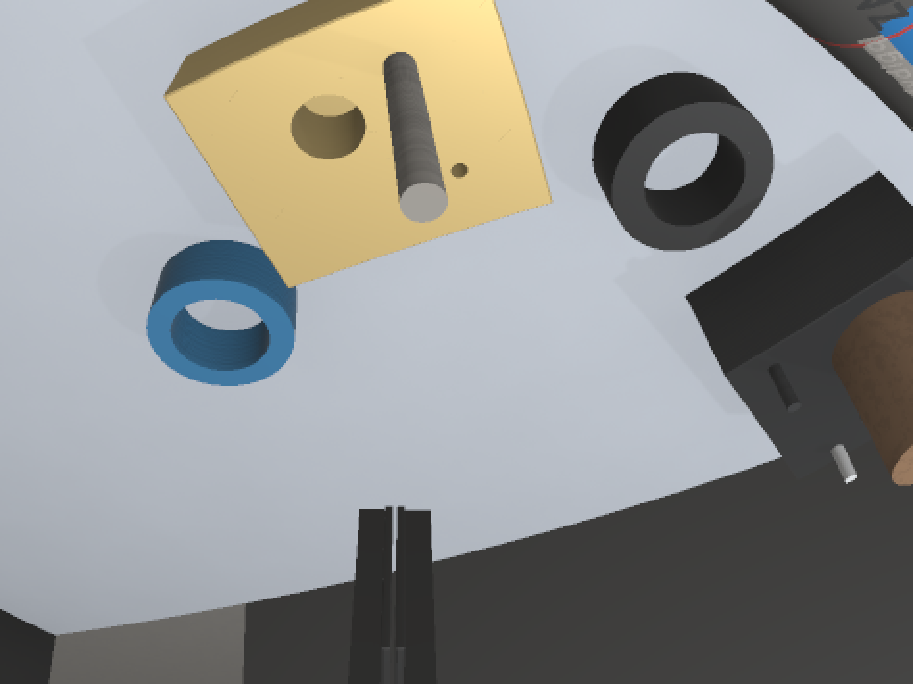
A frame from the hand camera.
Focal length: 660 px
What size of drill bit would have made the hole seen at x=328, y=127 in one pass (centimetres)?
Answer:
1.7 cm
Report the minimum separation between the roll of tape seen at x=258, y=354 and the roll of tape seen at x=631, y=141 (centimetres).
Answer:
10.1 cm
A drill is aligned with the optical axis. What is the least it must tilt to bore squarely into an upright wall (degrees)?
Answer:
43 degrees
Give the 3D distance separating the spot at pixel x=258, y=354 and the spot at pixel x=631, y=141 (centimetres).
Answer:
13.2 cm
